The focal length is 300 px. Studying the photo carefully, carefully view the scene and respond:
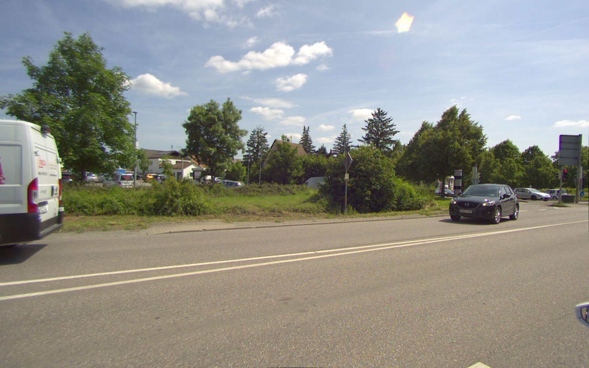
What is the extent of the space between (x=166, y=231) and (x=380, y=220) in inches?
316

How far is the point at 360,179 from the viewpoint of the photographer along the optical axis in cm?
2010

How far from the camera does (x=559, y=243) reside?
26.3 feet

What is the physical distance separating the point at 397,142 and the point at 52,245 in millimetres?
59800

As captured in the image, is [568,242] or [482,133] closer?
[568,242]

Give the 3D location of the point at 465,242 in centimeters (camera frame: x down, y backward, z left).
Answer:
(140, -785, -438)

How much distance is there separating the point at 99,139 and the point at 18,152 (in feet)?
48.3

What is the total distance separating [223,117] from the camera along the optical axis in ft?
84.1

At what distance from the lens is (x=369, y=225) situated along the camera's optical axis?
10.9 m

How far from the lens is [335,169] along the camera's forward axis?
21766 mm

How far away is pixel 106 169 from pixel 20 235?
15.8 metres

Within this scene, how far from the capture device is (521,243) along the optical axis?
792cm

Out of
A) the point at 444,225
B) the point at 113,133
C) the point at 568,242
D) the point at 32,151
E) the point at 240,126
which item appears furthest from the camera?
the point at 240,126

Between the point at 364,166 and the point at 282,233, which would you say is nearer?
the point at 282,233

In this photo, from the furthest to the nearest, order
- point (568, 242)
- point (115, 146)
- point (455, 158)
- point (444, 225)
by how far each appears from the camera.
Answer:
point (455, 158), point (115, 146), point (444, 225), point (568, 242)

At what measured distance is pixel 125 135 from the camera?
63.3 feet

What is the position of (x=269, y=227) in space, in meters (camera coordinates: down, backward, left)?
(1.29, -9.83, 0.88)

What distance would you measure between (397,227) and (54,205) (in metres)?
9.40

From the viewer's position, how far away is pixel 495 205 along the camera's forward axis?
42.1 feet

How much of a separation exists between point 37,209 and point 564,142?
3881cm

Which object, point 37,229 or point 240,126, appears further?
point 240,126

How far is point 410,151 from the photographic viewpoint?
3821 cm

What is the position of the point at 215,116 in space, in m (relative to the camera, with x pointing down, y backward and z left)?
(-5.51, -24.94, 6.72)
